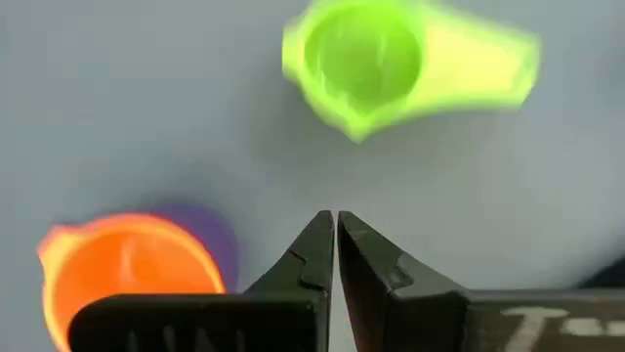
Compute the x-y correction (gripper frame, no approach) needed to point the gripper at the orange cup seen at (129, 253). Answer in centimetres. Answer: Left by 10.6cm and down by 4.0cm
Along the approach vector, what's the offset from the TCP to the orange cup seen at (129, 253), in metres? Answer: 0.044m
